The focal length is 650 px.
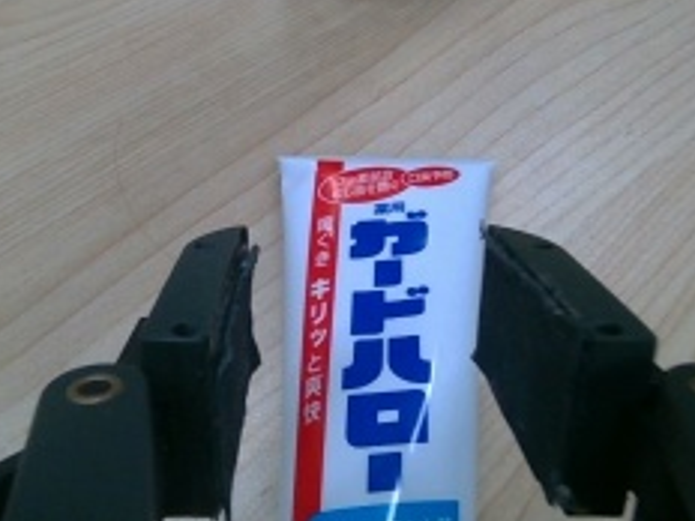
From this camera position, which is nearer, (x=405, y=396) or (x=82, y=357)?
(x=405, y=396)

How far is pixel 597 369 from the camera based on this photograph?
0.242 ft

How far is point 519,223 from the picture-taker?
193mm

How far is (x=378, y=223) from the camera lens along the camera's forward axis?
0.557ft

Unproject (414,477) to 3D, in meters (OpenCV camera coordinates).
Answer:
(0.014, 0.045, 0.138)

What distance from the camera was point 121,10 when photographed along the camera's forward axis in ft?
0.723

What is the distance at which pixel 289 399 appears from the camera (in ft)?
0.483

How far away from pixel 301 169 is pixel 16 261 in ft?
0.291

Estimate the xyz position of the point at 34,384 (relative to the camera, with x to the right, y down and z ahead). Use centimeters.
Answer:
(-8.6, 3.4, 17.3)

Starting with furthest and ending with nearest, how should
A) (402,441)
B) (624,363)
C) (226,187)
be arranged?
(226,187) > (402,441) > (624,363)

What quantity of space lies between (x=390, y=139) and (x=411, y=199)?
0.035 meters

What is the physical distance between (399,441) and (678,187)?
12.0cm

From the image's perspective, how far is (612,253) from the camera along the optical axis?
19.0cm

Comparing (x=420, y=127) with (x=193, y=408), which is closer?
(x=193, y=408)

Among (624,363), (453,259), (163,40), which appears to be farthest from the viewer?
(163,40)

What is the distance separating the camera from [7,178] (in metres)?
0.196

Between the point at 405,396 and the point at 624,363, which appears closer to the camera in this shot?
the point at 624,363

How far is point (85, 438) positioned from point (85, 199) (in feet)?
0.481

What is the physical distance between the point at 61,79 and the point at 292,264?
0.366 feet

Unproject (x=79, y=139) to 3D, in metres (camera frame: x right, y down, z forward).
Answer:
(-0.086, -0.039, 0.201)

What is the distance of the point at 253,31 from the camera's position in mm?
217

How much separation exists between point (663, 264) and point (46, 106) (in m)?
0.195

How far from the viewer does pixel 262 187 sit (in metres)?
0.196
